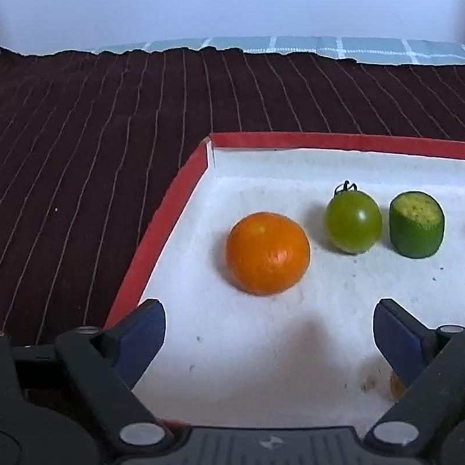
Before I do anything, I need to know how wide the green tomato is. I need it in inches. Roughly 1.3in.
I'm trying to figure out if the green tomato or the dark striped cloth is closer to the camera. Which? The green tomato.
